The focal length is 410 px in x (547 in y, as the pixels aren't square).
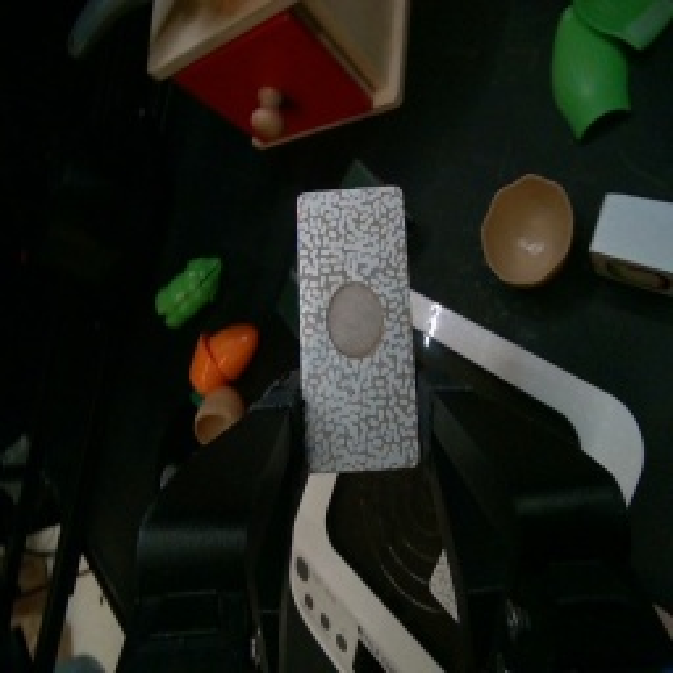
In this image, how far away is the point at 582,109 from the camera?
0.232 metres

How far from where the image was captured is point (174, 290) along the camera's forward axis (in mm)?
441

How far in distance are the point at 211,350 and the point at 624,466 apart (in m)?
0.319

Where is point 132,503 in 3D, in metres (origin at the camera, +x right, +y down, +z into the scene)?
(-0.245, 0.150, 0.494)

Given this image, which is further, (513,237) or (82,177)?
(82,177)

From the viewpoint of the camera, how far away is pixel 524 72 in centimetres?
26.2

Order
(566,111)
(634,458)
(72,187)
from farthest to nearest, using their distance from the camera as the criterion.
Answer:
(72,187)
(566,111)
(634,458)

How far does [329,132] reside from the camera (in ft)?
1.178

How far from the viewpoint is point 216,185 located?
461 mm

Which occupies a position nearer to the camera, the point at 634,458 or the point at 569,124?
the point at 634,458

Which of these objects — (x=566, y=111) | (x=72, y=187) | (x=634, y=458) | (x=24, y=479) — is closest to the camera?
(x=634, y=458)

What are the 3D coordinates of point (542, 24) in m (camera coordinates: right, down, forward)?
(0.131, -0.149, 0.259)

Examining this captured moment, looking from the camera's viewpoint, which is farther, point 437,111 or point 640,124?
point 437,111

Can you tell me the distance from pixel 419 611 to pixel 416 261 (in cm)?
17.0

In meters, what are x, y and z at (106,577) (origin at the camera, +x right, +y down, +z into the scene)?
(-0.293, 0.229, 0.522)

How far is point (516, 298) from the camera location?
0.248 metres

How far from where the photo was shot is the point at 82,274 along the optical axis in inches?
20.24

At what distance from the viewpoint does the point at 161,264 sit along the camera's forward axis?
51.9 centimetres

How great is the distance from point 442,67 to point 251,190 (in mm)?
208

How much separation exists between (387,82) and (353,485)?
0.742 ft

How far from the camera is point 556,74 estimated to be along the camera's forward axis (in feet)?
0.804

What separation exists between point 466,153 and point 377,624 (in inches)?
9.26

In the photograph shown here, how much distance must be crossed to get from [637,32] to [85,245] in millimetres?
543
